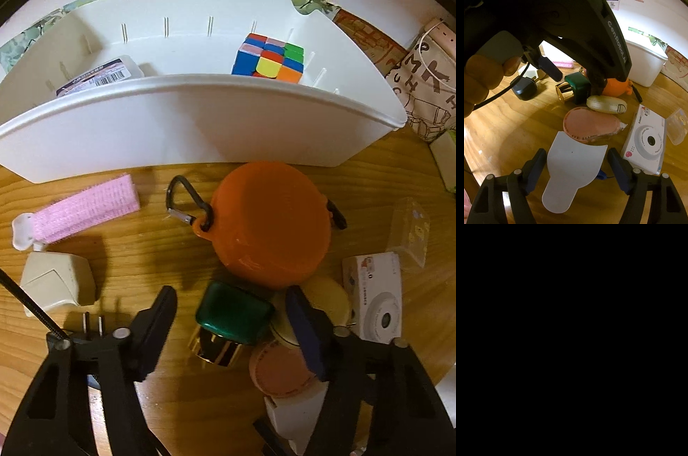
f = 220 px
Input: how far is it the cube seen at column 268, row 58 to the round wood table seen at column 165, row 259
In mm, please. Answer in JSON.
Output: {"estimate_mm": 169}
Input: how far is it the point at column 258, row 68 to the green bottle seen at column 234, row 312
In mm, please. Answer in JSON.
Output: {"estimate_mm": 172}
Input: how far is it the white bin seen at column 194, row 115 to the barcoded box seen at column 102, row 75
In mm, please. Answer in JSON.
Output: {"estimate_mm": 124}
Input: how far is it the orange pouch seen at column 270, row 224 to the point at column 321, row 137
In mm, please. Answer in JSON.
Output: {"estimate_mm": 70}
Input: how far is it the point at column 333, row 70 to the point at column 359, row 351
In mm, please. Answer in JSON.
Output: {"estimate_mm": 235}
